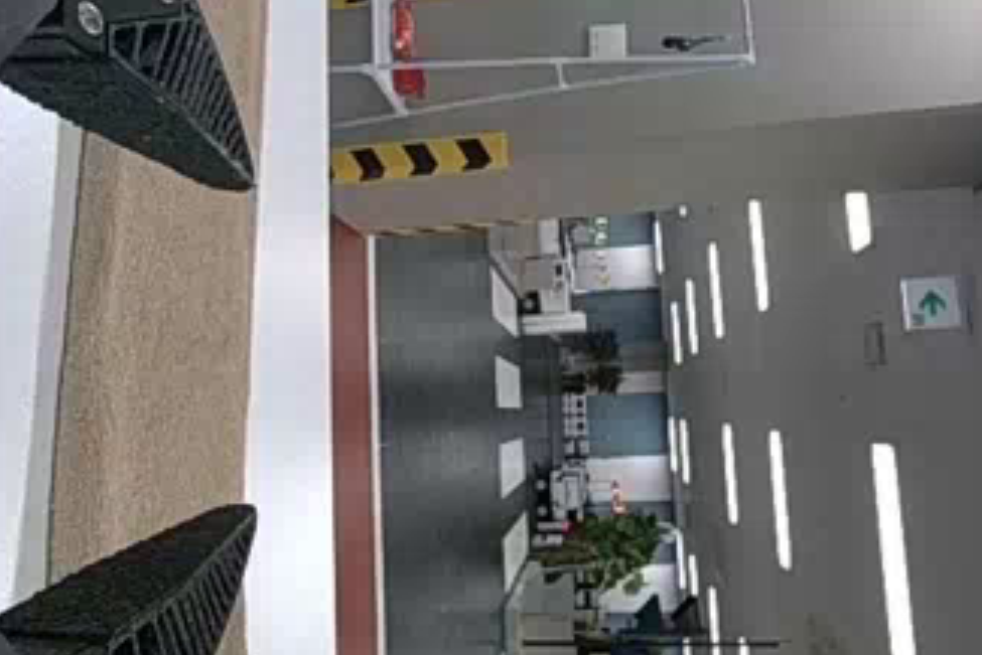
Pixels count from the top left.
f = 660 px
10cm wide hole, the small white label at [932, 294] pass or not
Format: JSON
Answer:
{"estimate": false}
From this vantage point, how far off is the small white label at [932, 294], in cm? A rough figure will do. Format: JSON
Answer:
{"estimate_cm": 283}
